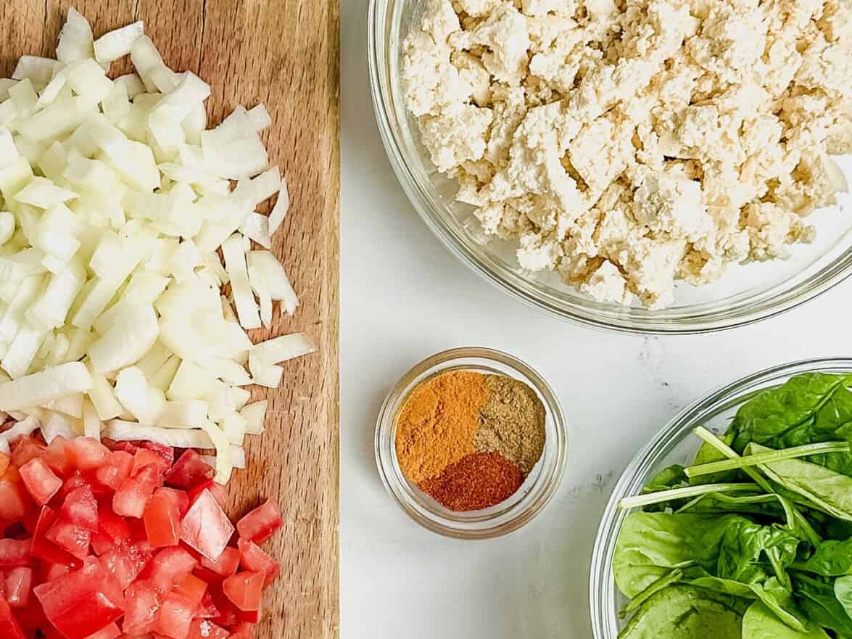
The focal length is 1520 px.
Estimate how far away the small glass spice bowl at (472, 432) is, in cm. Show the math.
Opposite edges: (373, 443), (567, 443)
Physical size ≈ 6.8 cm
Apparent size = 567 − 373 = 194 px
Depth = focal length × physical size / apparent size = 1520 × 6.8 / 194 = 53.3 cm
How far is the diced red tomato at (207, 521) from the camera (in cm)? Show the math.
Opposite edges: (211, 491), (182, 540)
Physical size ≈ 1.9 cm
Apparent size = √((211 − 182)² + (540 − 491)²) = 57 px
Depth = focal length × physical size / apparent size = 1520 × 1.9 / 57 = 50.7 cm
